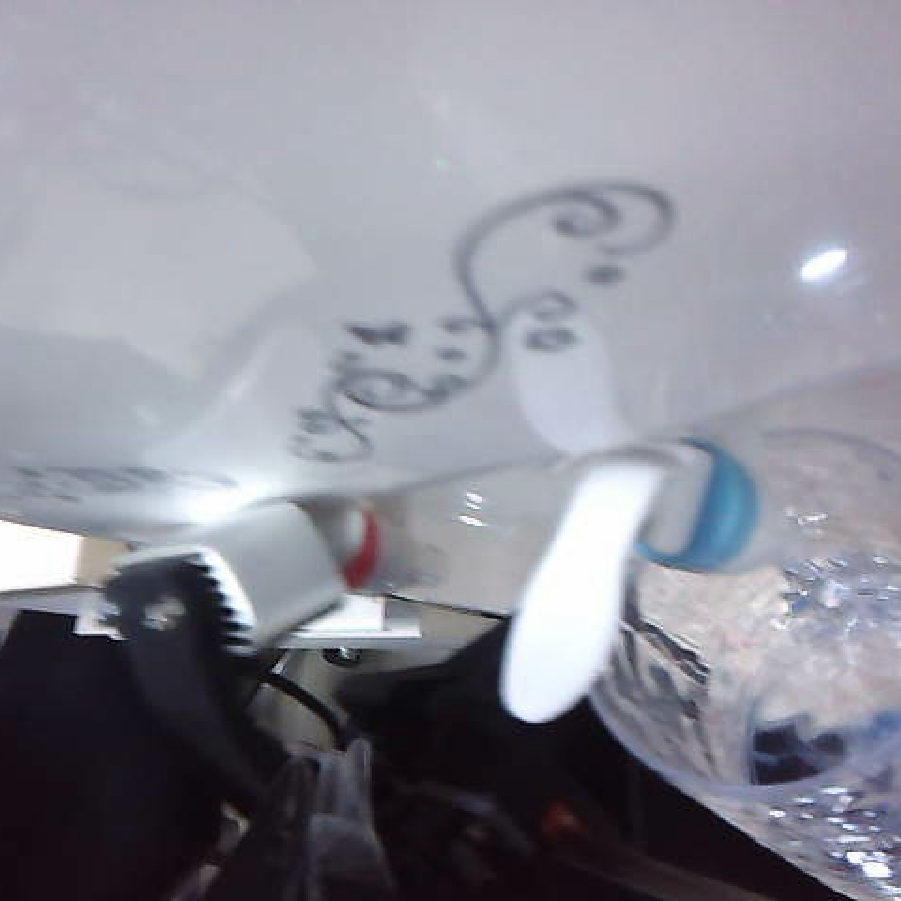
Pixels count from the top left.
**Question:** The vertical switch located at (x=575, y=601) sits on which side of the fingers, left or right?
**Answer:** Should be right.

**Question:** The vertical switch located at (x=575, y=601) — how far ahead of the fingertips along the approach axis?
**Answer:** The vertical switch located at (x=575, y=601) is 0.051 meters ahead.

